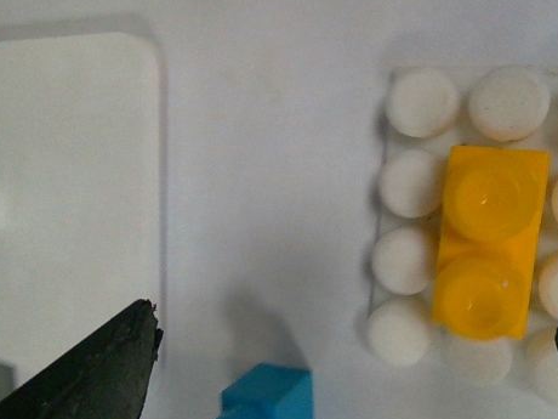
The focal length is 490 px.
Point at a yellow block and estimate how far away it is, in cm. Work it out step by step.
Pixel: (494, 186)
Edges: (441, 235), (535, 248)
Size in the image = sqrt((535 - 441)^2 + (248 - 235)^2) = 95 px
Actual size: about 3.2 cm
Depth = focal length * actual size / size in the image = 490 * 3.2 / 95 = 16.5 cm
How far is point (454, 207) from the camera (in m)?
0.162
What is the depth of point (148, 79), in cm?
26.3
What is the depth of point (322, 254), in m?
0.242
